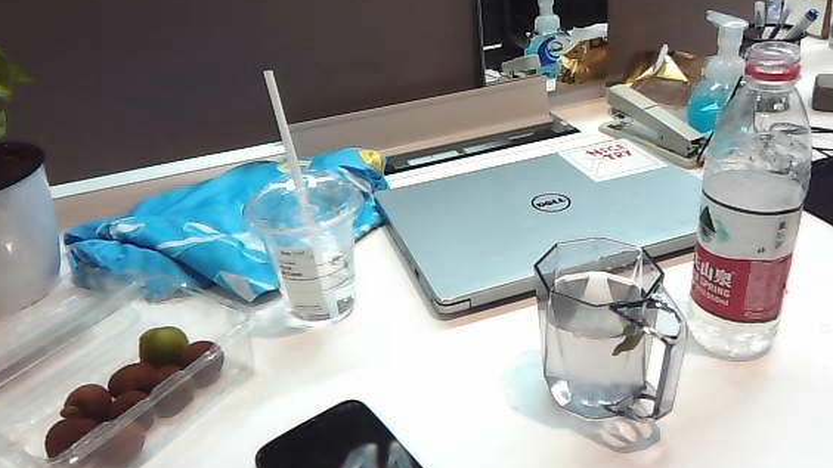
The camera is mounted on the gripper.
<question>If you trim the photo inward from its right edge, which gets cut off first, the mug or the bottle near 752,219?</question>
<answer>The bottle.</answer>
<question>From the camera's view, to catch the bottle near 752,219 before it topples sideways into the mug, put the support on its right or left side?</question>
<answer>Left.</answer>
